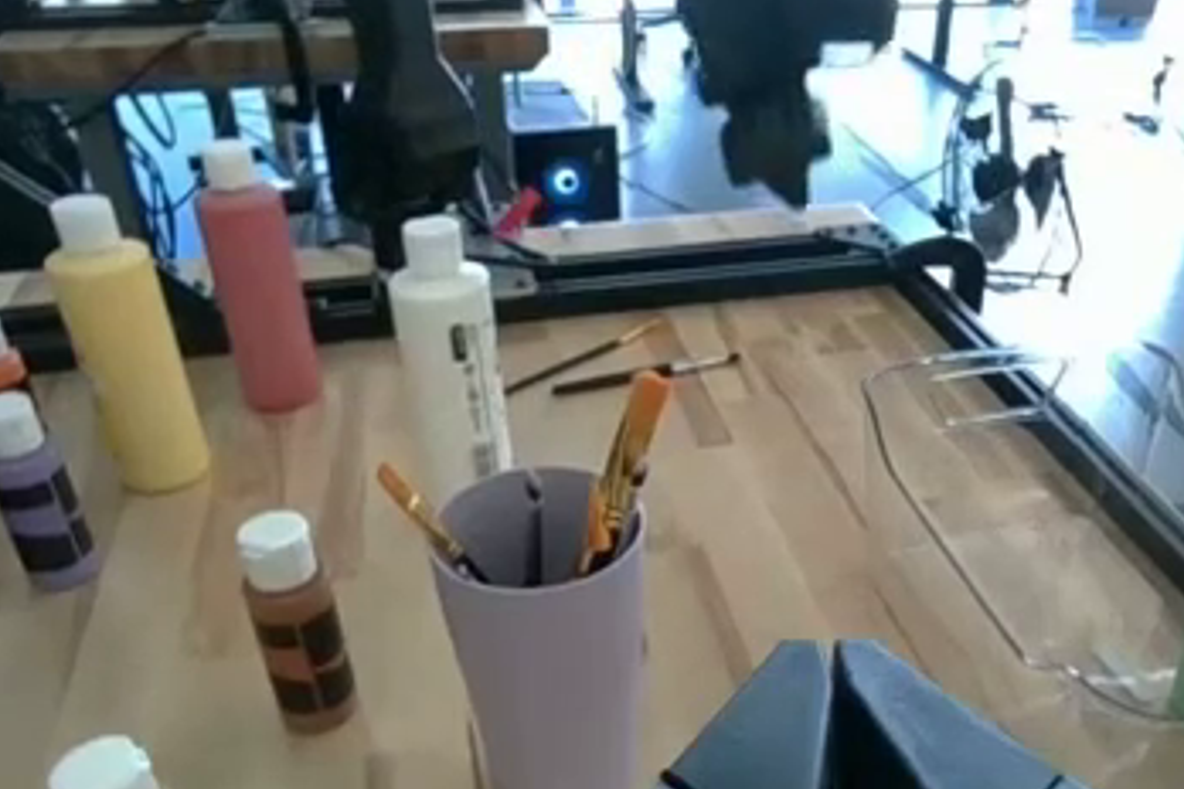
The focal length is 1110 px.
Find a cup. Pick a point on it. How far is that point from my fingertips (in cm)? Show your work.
Where the fingertips would meet: pixel (850, 702), depth ≈ 10.9 cm
Cup: pixel (542, 637), depth ≈ 37.7 cm
Forward = object depth - fingertip depth = 37.7 - 10.9 = 26.8 cm
Right of the fingertips ≈ -7.9 cm
Down from the fingertips ≈ 2.4 cm
Total distance = √(forward² + right² + down²) = √(26.8² + (-7.9)² + 2.4²) = 28.0 cm
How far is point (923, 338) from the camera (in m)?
0.802
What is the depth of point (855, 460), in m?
0.666
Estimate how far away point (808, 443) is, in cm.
67.9
